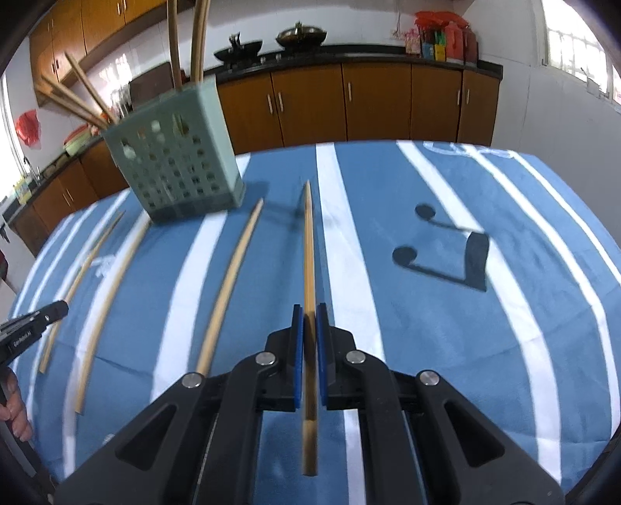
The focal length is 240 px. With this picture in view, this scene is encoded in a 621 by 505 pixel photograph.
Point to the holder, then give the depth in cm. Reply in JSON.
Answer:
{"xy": [175, 171], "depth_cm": 21.0}

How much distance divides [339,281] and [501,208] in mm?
221

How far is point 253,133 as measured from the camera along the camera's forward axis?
1216 millimetres

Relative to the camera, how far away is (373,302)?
0.156 meters

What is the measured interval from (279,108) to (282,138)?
188 mm

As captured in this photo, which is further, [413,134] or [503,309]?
[413,134]

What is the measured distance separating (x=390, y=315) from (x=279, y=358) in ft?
0.304

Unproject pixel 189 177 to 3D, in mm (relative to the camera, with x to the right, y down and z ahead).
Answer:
(-126, -80, 219)

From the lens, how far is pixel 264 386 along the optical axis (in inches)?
2.72

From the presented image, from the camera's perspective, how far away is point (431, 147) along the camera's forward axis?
1.066ft

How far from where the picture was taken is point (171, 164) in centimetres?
20.5

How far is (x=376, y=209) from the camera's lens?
22.6 centimetres

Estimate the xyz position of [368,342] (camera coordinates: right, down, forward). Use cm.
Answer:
(3.7, 5.5, 13.8)

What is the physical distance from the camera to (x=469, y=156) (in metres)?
0.305

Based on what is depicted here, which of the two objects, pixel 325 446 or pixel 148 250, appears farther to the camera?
pixel 148 250

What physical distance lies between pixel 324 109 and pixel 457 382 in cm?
136.3

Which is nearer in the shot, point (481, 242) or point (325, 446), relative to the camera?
point (325, 446)

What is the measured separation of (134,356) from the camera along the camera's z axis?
0.140 meters
